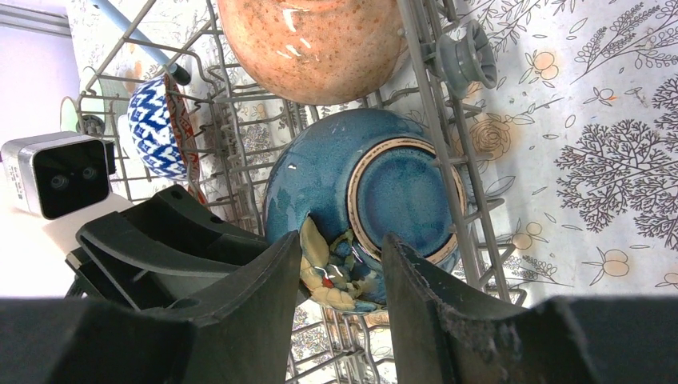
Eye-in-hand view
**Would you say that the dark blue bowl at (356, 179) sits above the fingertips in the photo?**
Yes.

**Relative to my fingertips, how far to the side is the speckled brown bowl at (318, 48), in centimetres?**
Left: 1.2cm.

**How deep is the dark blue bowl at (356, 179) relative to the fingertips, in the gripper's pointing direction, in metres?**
0.029m.

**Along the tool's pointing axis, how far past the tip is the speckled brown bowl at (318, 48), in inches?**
3.6in.

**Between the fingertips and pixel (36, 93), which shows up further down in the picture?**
The fingertips.

